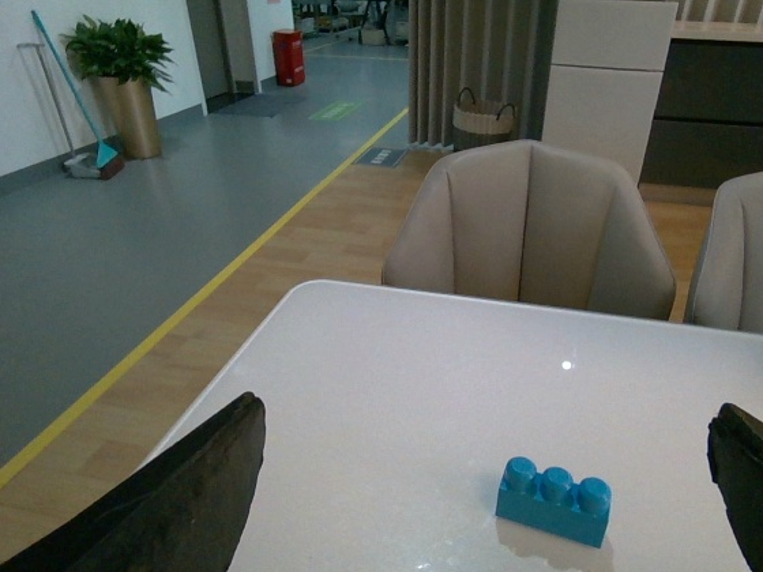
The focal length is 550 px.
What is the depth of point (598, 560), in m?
0.453
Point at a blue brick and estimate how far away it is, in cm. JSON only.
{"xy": [552, 504], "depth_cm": 45.2}
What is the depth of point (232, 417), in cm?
8.8
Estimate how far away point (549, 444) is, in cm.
57.0
